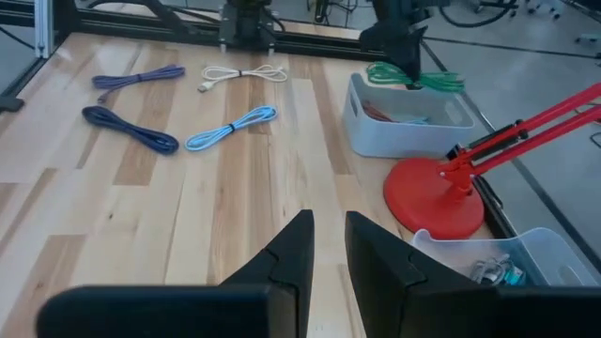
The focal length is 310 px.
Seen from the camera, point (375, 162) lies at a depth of 20in.
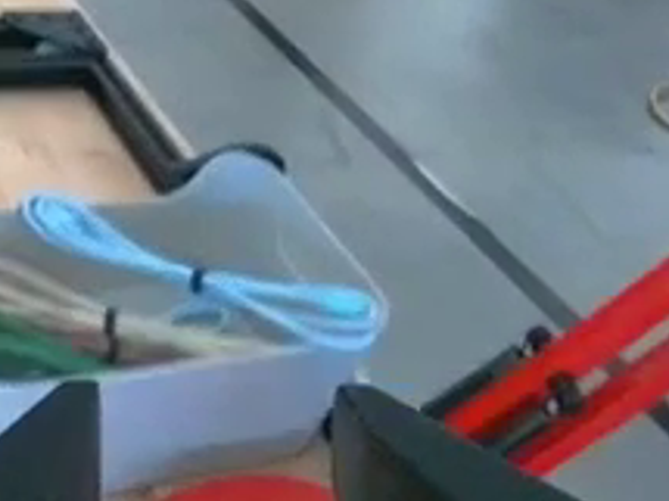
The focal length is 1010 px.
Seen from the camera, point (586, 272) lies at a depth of 105in.
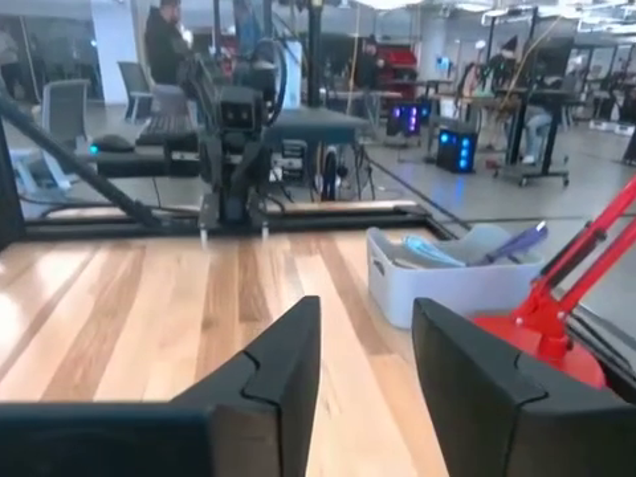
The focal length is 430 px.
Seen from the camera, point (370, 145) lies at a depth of 221in.
